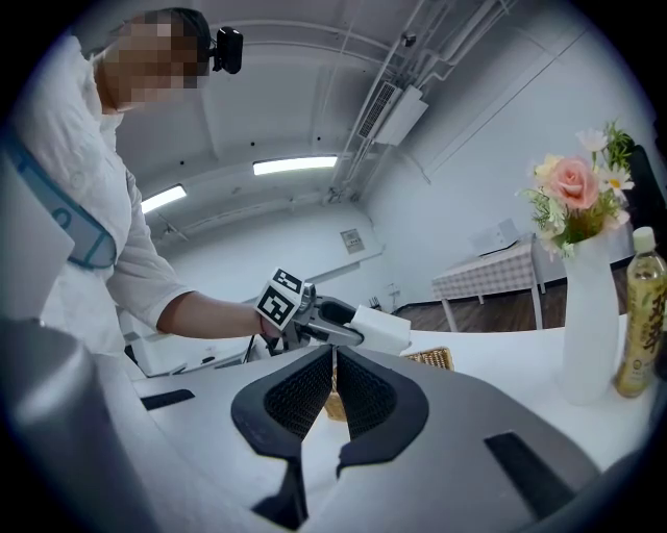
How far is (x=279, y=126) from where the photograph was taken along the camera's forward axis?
1.737 m

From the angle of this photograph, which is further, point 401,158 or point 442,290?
point 401,158

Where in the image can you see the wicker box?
(429, 360)

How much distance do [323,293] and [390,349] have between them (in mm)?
2894

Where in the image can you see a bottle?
[641,327]

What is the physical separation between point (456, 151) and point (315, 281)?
125.54 inches

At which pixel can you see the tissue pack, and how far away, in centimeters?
[394, 327], 23.9 centimeters

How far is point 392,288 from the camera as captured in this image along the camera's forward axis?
140.87 inches

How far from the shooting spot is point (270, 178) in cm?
251.3

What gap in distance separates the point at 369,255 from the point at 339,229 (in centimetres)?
91.1

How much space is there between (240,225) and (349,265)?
2432 millimetres

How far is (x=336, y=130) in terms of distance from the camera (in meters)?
2.114

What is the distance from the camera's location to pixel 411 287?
3211mm

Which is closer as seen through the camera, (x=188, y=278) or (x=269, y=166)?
(x=269, y=166)

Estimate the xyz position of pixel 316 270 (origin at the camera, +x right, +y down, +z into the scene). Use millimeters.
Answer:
(-361, 48, 3119)

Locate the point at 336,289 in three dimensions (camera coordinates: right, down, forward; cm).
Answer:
(3.4, 45.1, 317.6)

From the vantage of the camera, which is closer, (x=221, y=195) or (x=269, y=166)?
(x=269, y=166)

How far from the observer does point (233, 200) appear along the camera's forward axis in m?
2.547

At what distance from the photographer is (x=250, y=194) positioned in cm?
263.8

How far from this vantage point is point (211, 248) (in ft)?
8.502

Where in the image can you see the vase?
(590, 334)
